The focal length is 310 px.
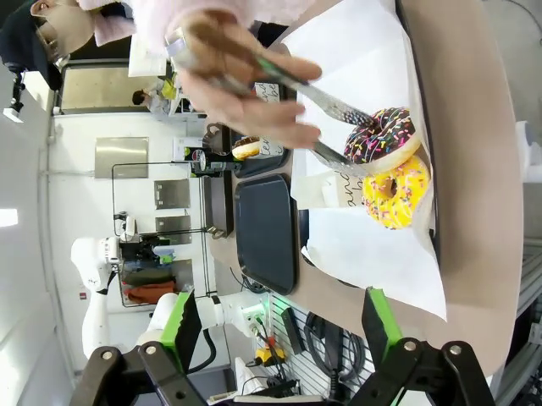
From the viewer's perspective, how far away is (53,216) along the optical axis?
3.479 m

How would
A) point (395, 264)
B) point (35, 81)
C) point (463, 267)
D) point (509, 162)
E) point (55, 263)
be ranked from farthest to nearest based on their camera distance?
point (55, 263), point (35, 81), point (395, 264), point (463, 267), point (509, 162)

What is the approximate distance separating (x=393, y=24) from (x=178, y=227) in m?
4.160

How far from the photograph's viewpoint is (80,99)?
11.439ft

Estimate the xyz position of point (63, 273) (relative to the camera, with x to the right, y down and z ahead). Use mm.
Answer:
(-2928, 908, 3544)

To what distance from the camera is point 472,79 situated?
0.254 meters

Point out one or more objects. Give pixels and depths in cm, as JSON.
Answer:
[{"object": "chocolate donut", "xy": [385, 139], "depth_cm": 30.6}, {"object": "yellow donut", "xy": [396, 193], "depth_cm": 32.4}]

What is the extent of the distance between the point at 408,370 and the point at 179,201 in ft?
14.135

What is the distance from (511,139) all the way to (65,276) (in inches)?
184.29

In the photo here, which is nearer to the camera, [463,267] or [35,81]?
[463,267]

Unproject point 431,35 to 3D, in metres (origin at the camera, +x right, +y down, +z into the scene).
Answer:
(0.191, -0.208, 0.289)

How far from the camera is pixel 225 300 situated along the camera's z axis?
111.9 cm

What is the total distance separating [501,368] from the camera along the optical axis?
23.8 centimetres

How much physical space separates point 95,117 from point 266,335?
3932 mm

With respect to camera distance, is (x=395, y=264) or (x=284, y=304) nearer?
(x=395, y=264)

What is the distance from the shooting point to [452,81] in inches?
10.90

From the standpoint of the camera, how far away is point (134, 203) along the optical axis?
12.913 feet

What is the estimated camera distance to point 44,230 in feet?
10.784
